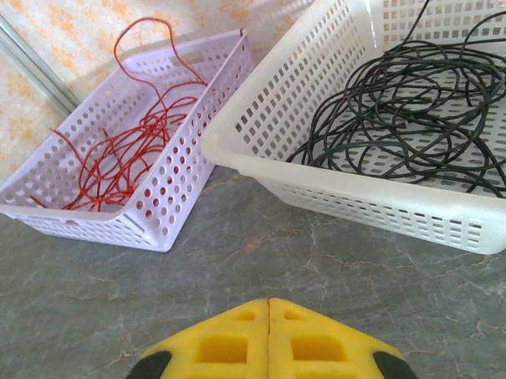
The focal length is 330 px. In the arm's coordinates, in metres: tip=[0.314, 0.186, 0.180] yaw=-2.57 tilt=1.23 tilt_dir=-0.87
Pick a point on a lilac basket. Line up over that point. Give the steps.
Lilac basket: at (192, 179)
Going straight down, the gripper lands: below the image
Gap right in the image: about -0.145 m
Gap up in the image: about 0.231 m
Image right, in the arm's axes = (cos(yaw), sin(yaw)) = (cos(-2.57), sin(-2.57)) = (-0.841, -0.541)
Image up, in the arm's axes = (-sin(yaw), cos(yaw)) = (0.541, -0.841)
Move = gap right * image right + gap up * image up = -0.145 * (-0.841, -0.541) + 0.231 * (0.541, -0.841) = (0.247, -0.116) m
Goal = tip + move = (0.314, 0.186) + (0.247, -0.116) = (0.561, 0.070) m
Distance to move = sqrt(0.247^2 + (-0.116)^2) = 0.273 m
Lined up already (within 0.02 m)? 0.273 >= 0.02, so no
